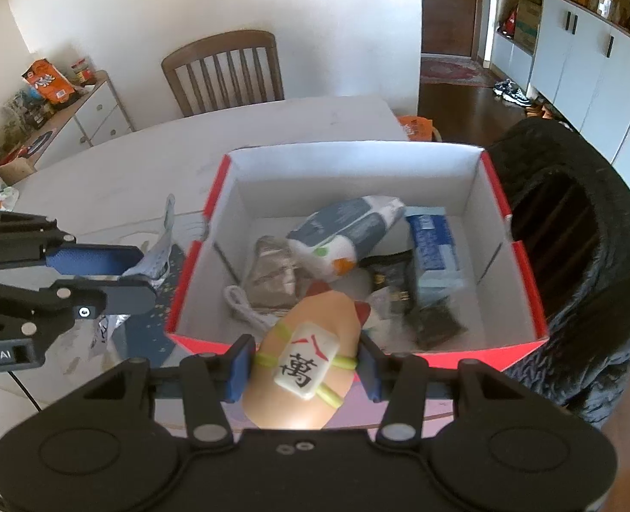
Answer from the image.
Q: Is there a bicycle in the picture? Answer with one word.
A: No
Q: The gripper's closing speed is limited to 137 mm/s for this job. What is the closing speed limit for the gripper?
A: 137 mm/s
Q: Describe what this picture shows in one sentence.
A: A black gripper holds a tan soft-looking item with a Chinese character on it in front of an open red and white box of packets on a pale table, with a wooden chair behind.
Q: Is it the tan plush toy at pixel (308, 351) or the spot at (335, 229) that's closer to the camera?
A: the tan plush toy at pixel (308, 351)
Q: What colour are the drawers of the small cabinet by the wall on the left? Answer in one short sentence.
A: The drawers are white.
